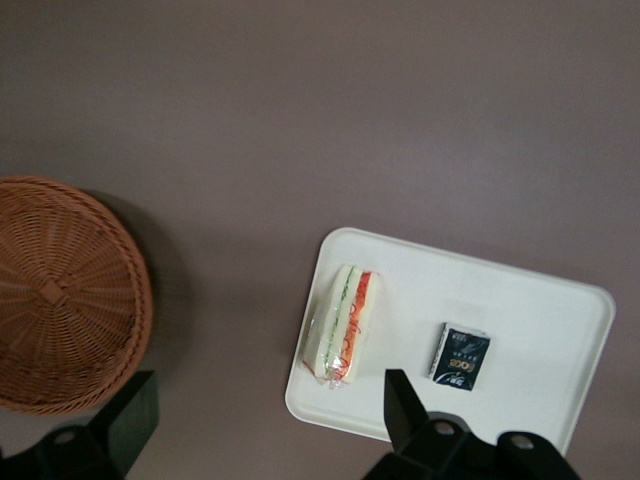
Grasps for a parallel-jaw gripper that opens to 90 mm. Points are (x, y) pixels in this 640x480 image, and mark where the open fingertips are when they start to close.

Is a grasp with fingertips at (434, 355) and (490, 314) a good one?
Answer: No

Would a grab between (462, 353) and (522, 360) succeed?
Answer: No

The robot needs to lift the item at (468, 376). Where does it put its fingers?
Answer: [[425, 351], [486, 356]]

